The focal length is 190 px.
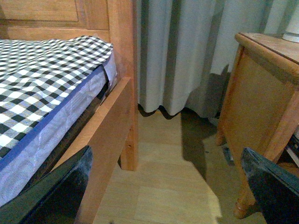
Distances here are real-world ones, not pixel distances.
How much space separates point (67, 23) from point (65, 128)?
1.158 feet

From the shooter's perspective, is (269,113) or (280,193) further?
(269,113)

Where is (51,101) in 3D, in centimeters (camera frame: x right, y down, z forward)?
(-12.5, -1.7, 23.7)

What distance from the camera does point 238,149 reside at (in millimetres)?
626

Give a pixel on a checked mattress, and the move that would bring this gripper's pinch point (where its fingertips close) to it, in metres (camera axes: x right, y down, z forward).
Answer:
(42, 79), offset (-0.157, -0.070, 0.155)

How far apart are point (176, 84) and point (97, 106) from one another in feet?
2.150

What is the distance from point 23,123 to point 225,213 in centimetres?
63.8

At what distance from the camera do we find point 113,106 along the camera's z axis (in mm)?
375

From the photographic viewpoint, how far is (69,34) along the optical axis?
496 millimetres

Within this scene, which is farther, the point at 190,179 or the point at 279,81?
the point at 190,179

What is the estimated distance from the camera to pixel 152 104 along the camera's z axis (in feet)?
3.458

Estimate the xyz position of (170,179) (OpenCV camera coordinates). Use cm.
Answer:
(8.2, 24.9, 71.5)

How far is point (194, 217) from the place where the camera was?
23.26 inches

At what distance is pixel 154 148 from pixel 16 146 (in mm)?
712

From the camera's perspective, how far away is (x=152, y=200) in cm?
63.8

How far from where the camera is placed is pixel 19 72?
0.901ft

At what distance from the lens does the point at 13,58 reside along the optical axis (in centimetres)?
36.2

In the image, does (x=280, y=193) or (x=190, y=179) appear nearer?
(x=280, y=193)
